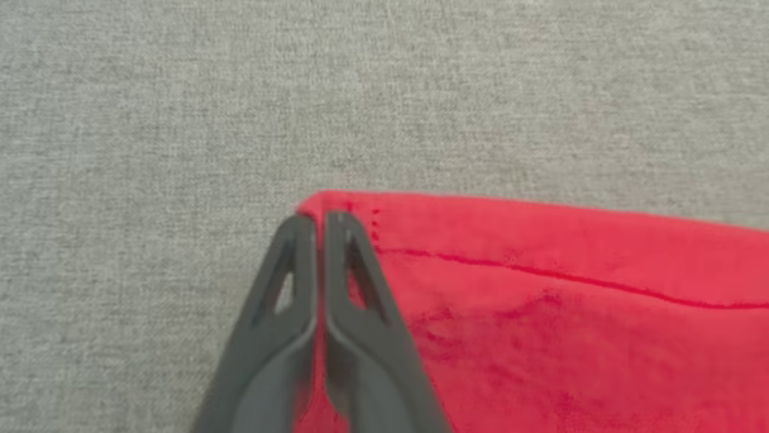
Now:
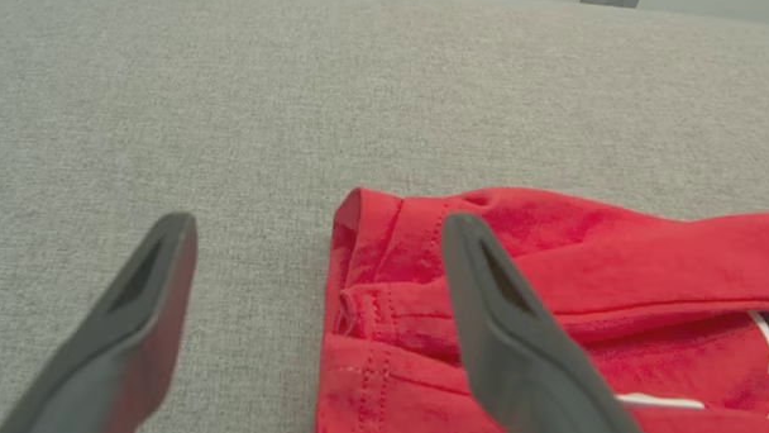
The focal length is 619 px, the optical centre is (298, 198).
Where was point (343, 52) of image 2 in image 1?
[260, 83]
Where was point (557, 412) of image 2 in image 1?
on the gripper
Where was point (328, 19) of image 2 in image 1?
out of view
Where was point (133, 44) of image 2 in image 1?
out of view
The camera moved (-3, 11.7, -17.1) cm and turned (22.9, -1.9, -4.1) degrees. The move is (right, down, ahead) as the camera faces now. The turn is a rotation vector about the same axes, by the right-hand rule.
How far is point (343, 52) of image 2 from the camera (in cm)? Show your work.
Match in image 1: (260, 83)
Lens distortion: small
With the camera's turn undone = (260, 83) rotated by (-22.9, 1.9, 4.1) degrees = (280, 332)
Disparity in y = 332 − 52 = 280 px
Pixels from centre = 332 − 198 = 134 px
Depth = (focal length × move down − pixels from centre × move ahead) / disparity = (619 × 11.7 − 134 × (-17.1)) / 280 = (7242.3 − (-2291.4)) / 280 = 9533.7 / 280 = 34.0 cm
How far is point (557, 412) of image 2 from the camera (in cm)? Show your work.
Match in image 1: it moves with the camera, so can't triangulate
Depth ≈ 6.9 cm
